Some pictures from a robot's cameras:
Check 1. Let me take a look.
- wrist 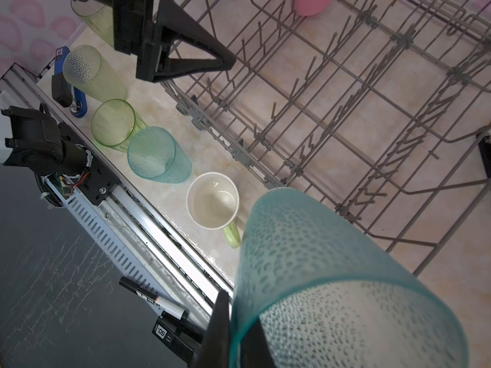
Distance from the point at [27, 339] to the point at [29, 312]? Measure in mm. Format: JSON {"result_mm": 47}
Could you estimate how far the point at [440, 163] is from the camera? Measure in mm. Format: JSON {"result_mm": 394}
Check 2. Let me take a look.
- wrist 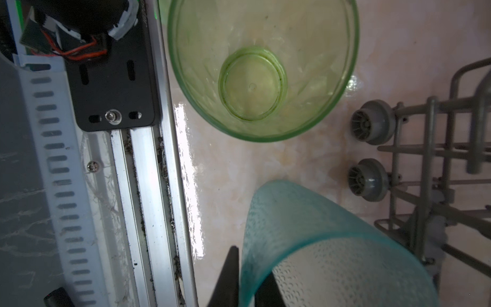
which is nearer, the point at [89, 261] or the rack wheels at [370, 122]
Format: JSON {"result": "rack wheels at [370, 122]"}
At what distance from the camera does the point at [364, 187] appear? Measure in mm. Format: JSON {"result_mm": 151}
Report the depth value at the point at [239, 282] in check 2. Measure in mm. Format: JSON {"result_mm": 72}
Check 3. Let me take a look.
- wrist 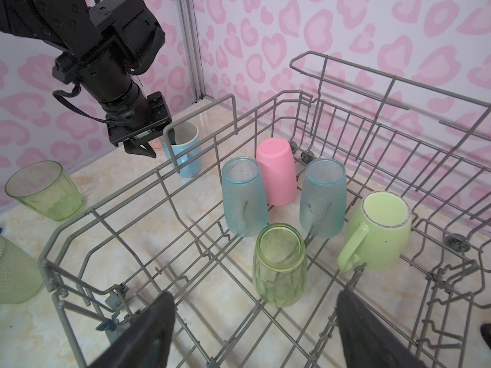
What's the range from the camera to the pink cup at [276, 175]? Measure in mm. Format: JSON {"result_mm": 357}
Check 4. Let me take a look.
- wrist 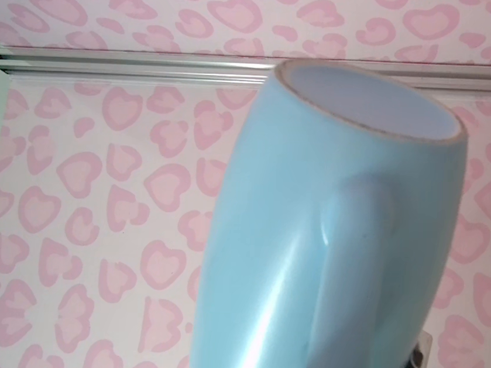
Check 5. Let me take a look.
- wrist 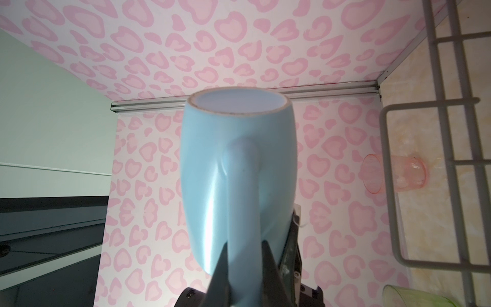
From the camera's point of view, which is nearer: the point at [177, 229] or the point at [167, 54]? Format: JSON {"result": "point at [167, 54]"}
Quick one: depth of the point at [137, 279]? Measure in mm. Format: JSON {"result_mm": 587}
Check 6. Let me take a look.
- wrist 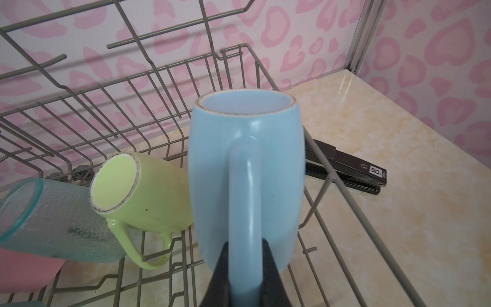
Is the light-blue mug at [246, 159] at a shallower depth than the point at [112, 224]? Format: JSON {"result": true}
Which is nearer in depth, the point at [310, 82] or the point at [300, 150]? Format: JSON {"result": "point at [300, 150]"}
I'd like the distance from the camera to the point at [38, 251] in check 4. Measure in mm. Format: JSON {"result_mm": 720}
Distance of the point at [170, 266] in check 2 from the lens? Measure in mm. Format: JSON {"result_mm": 186}
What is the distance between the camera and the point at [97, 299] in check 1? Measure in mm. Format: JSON {"result_mm": 393}
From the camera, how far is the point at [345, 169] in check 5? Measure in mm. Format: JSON {"result_mm": 541}
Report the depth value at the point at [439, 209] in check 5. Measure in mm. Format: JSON {"result_mm": 326}
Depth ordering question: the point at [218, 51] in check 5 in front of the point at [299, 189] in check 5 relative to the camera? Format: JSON {"result": true}
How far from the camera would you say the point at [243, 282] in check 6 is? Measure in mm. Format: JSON {"result_mm": 63}
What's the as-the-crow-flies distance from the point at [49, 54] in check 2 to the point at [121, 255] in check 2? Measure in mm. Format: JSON {"result_mm": 186}
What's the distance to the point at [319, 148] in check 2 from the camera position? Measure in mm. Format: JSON {"result_mm": 175}
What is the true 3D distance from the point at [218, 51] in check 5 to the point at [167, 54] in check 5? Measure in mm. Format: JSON {"result_mm": 141}
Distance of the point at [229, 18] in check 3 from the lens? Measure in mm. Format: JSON {"result_mm": 554}
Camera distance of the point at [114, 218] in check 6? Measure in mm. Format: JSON {"result_mm": 156}
